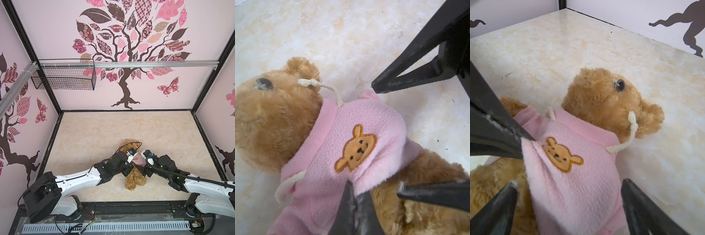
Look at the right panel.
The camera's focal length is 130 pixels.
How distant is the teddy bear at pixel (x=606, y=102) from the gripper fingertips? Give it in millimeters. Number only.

99

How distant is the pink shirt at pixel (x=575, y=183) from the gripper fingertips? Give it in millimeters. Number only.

7

